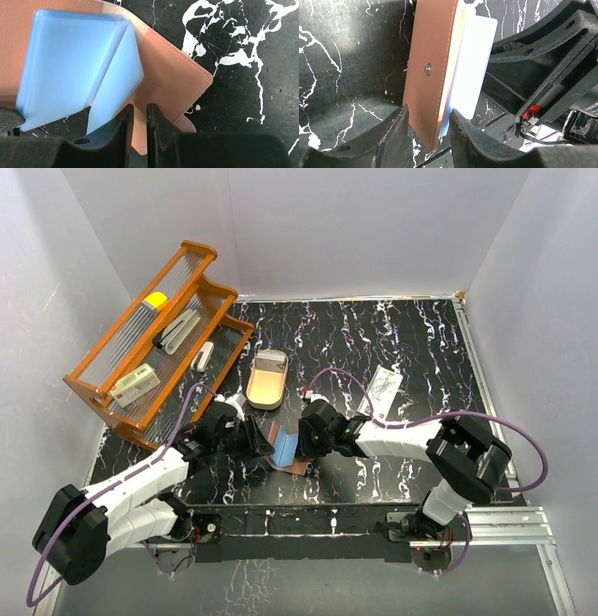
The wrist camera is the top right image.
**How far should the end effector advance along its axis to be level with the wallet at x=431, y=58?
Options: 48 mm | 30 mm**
30 mm

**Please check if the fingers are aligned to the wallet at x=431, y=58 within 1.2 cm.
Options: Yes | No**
No

